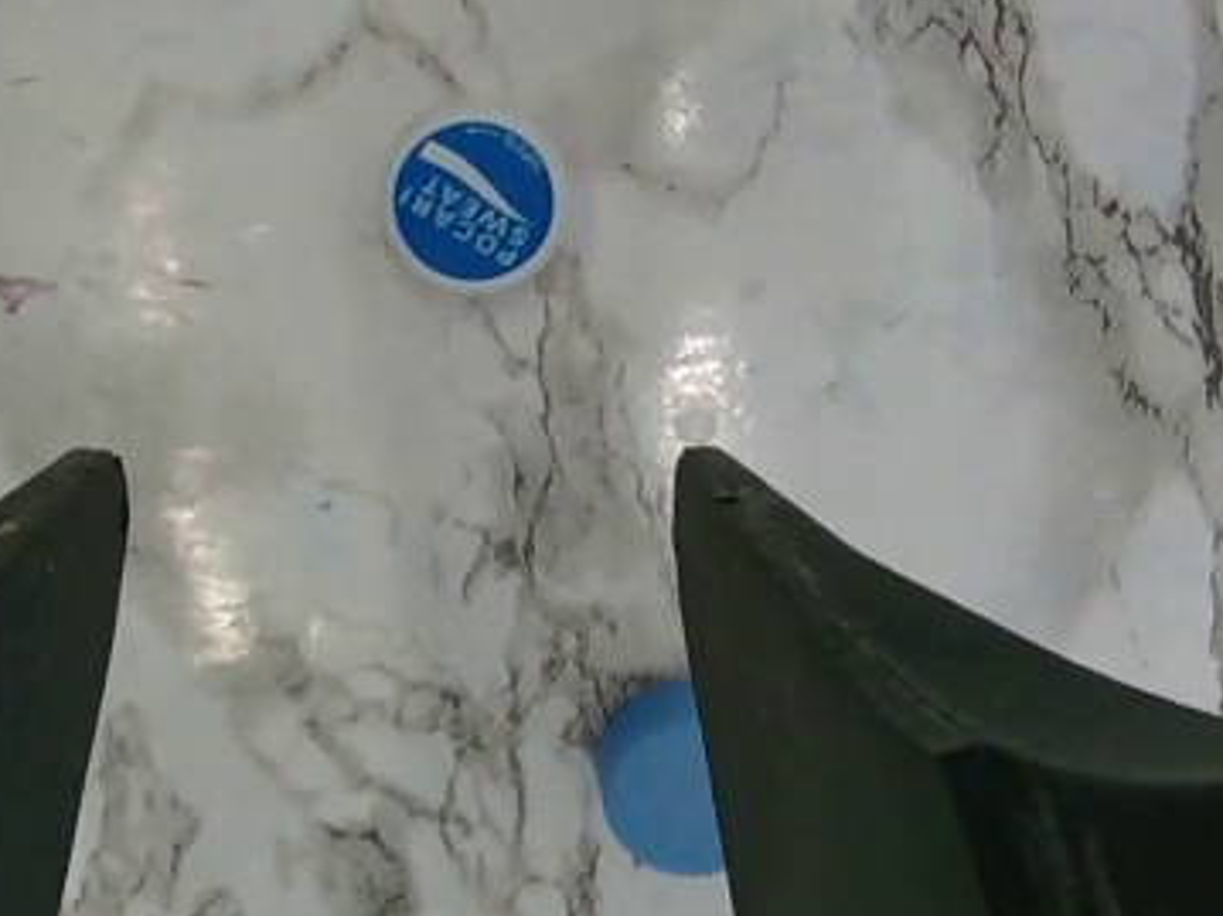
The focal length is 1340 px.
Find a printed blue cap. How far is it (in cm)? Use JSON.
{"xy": [475, 206], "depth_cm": 20.6}
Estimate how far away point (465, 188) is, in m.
0.20
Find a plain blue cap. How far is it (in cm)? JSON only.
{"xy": [652, 778], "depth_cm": 23.2}
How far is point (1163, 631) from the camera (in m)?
0.23
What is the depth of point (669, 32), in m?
0.21
